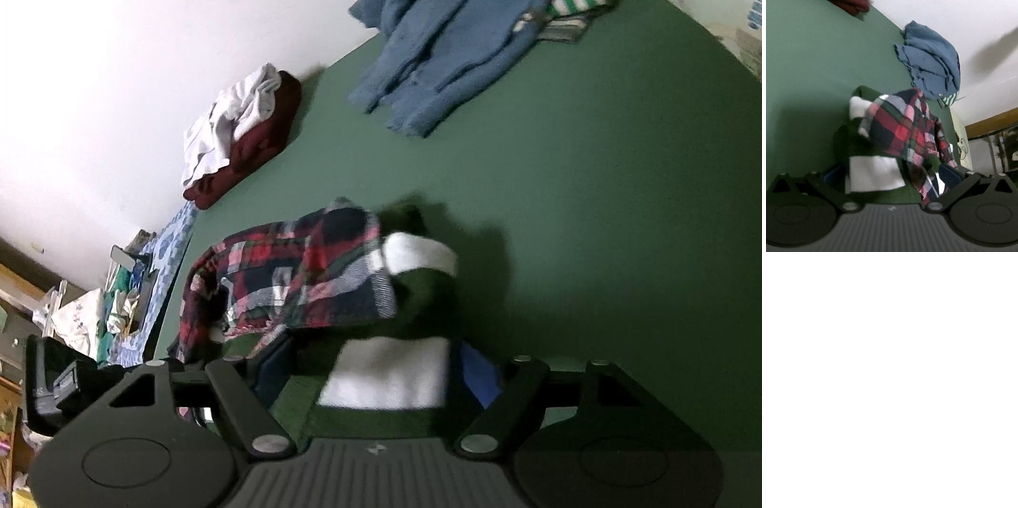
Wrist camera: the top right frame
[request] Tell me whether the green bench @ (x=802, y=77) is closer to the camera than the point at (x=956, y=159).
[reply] yep
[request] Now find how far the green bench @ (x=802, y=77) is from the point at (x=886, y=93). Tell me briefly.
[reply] A string stretched from the point at (x=886, y=93) to the green bench @ (x=802, y=77) would measure 158 mm.
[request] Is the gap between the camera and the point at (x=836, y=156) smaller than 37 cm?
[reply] yep
